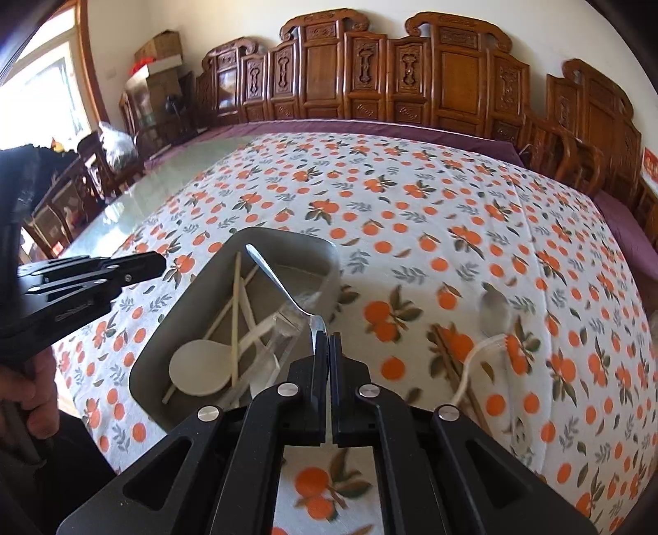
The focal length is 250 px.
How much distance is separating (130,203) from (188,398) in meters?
0.633

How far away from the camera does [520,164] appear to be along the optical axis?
0.696 m

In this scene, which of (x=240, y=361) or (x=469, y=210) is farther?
(x=469, y=210)

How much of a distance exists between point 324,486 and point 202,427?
14.4 centimetres

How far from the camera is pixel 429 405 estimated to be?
0.176 meters

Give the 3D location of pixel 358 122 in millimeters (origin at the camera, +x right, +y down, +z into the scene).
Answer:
(152, -759, 1063)

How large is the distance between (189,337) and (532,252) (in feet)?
1.442

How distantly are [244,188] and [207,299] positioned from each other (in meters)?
0.288

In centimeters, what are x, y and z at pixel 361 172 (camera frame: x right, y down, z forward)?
(6.2, -19.5, 43.9)

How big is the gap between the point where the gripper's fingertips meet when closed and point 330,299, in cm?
10.1

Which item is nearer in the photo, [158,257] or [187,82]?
[158,257]

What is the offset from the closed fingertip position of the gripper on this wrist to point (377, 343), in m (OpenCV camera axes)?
(0.044, 0.022, 0.091)

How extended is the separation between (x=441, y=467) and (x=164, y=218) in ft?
1.789

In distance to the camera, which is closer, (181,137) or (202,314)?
(202,314)

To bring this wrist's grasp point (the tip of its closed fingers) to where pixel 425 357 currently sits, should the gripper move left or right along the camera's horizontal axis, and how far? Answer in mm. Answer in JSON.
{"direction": "right", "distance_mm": 85}

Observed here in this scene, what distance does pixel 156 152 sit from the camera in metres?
1.255

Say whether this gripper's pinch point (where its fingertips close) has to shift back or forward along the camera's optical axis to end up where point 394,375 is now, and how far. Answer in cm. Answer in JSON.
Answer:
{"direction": "forward", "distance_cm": 6.9}

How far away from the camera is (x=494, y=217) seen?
12.78 inches

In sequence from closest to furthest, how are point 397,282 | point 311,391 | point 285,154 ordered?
1. point 311,391
2. point 397,282
3. point 285,154

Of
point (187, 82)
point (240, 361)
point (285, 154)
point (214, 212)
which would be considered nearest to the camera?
point (240, 361)

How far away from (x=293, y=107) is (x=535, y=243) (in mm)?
1413

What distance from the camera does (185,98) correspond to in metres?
1.364

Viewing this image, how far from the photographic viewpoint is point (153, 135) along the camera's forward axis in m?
1.224

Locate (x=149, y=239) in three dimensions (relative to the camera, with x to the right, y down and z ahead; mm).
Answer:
(-329, -71, 382)

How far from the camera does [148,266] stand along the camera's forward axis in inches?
6.05

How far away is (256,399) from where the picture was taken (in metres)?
0.072

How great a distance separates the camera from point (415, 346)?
0.213 meters
